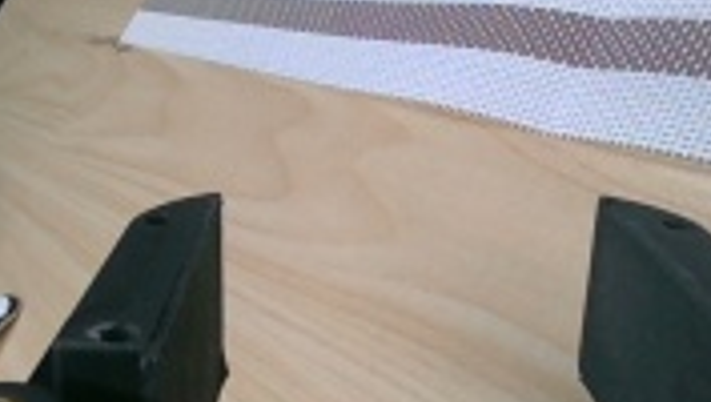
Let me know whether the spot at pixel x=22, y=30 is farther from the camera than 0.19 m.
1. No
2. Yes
2.
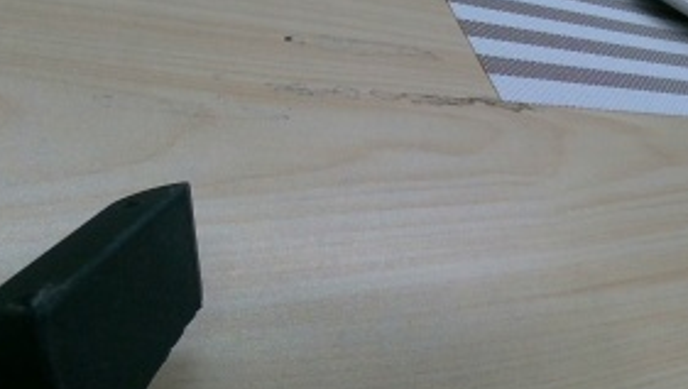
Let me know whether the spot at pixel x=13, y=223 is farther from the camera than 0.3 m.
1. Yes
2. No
2.
